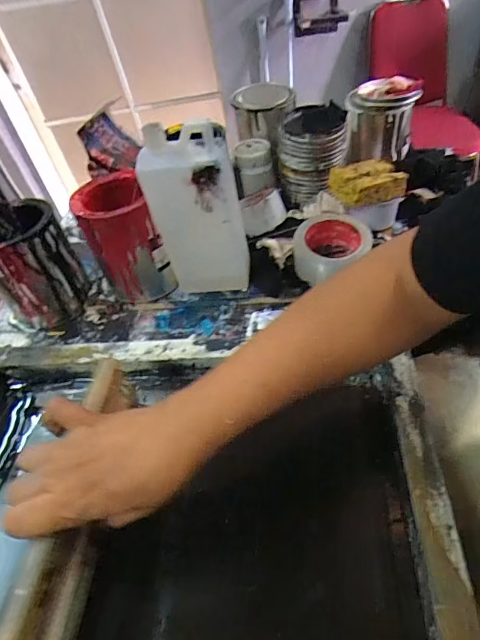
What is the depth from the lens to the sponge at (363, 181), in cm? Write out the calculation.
Edges: (328, 189), (407, 176)
True size across the line of sight ≈ 11.7 cm
Size in the image = √((407 − 328)² + (189 − 176)²) = 80 px
Focal length ≈ 420 px
Distance = focal length × true size / size in the image = 420 × 11.7 / 80 = 61.4 cm
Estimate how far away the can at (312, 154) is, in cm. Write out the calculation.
Edges: (305, 105), (303, 207)
True size across the line of sight ≈ 16.3 cm
Size in the image = √((305 − 303)² + (207 − 105)²) = 102 px
Distance = focal length × true size / size in the image = 420 × 16.3 / 102 = 67.1 cm
